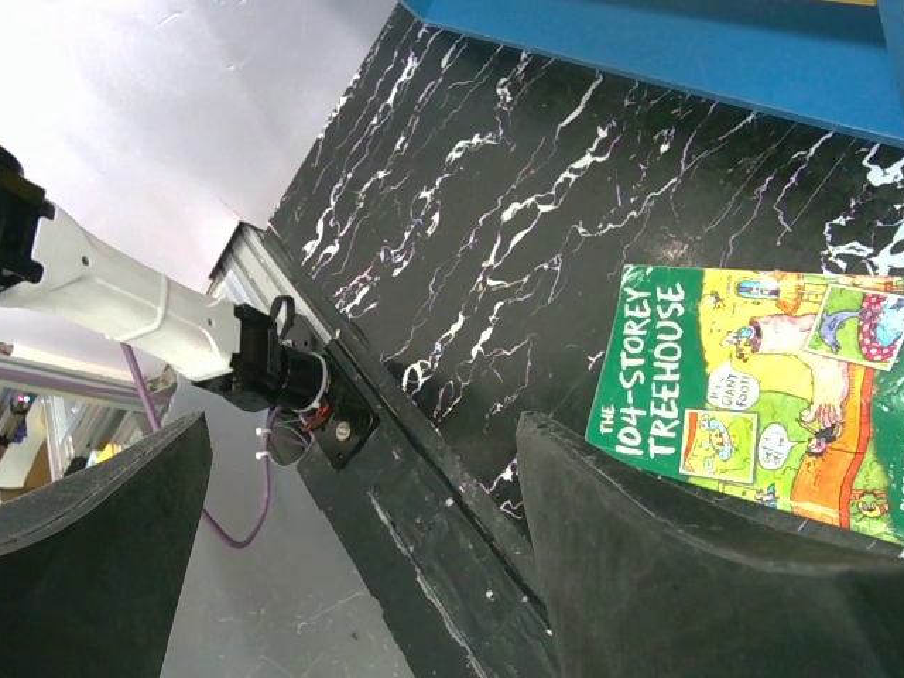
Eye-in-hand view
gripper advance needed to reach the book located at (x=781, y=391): 10.9 centimetres
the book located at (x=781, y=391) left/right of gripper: right
